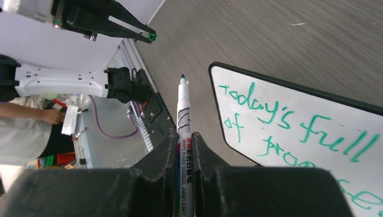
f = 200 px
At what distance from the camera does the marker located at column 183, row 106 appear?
14.4 centimetres.

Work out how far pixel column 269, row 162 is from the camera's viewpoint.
33.7 centimetres.

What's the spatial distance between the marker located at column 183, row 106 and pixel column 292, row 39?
35.1 centimetres.

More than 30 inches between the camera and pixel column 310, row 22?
No.

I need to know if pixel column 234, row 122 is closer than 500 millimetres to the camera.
Yes.

